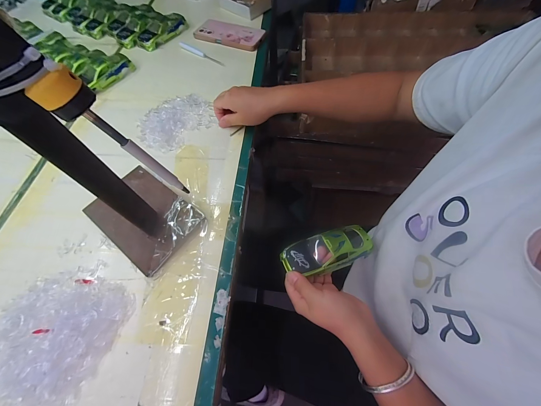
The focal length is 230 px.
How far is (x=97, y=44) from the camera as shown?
55.6 centimetres

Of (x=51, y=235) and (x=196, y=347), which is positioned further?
(x=51, y=235)

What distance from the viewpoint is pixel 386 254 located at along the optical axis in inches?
13.51

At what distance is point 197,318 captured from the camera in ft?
0.884

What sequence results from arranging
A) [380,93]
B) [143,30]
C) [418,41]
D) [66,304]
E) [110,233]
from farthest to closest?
[418,41] → [143,30] → [380,93] → [110,233] → [66,304]

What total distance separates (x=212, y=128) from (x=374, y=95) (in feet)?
0.890

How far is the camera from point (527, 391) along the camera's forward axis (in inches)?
6.21

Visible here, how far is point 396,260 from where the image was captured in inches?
12.89

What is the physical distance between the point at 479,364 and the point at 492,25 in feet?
3.131

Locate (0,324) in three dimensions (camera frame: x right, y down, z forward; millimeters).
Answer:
(-302, 136, 262)

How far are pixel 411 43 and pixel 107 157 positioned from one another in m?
0.790

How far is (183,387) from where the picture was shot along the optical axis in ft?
0.777

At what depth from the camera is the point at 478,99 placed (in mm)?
242

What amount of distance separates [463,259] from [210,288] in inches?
10.45

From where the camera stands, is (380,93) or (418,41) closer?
(380,93)

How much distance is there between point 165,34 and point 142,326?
0.600 meters

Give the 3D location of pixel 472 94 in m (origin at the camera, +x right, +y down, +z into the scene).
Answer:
(0.216, -0.116, 0.252)

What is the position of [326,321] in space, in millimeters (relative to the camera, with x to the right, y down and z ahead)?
(63, 135, 267)

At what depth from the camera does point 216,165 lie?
375mm

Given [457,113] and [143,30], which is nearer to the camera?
[457,113]

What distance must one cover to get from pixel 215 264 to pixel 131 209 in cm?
11.8

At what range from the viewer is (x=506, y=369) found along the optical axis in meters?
0.170

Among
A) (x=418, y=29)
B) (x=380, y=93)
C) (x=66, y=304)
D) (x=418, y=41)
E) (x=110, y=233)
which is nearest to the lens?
(x=66, y=304)
